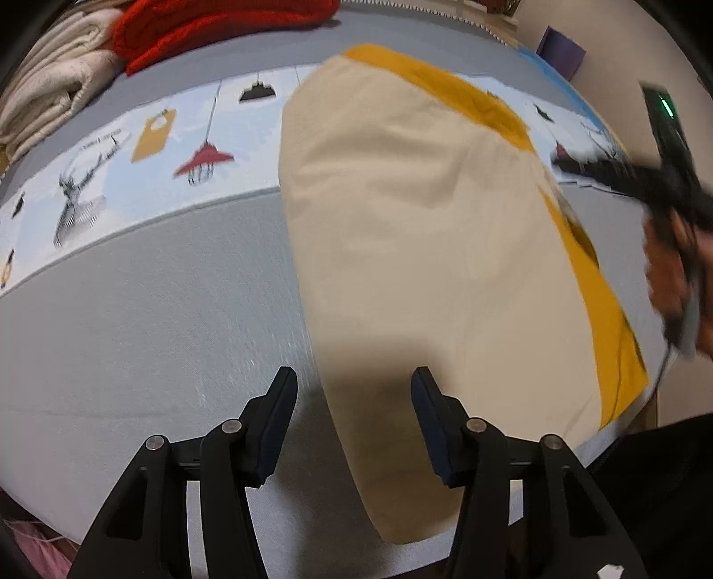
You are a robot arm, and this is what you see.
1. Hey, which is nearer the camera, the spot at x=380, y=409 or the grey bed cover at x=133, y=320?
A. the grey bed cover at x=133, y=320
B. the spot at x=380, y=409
B
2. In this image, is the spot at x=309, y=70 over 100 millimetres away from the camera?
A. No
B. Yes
B
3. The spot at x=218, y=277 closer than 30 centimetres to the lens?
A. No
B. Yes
B
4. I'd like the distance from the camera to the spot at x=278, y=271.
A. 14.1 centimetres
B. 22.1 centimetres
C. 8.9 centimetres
B
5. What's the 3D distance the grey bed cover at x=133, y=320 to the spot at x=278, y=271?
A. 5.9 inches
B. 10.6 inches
A
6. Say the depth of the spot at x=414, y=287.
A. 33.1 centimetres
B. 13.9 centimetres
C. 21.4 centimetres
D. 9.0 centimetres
B
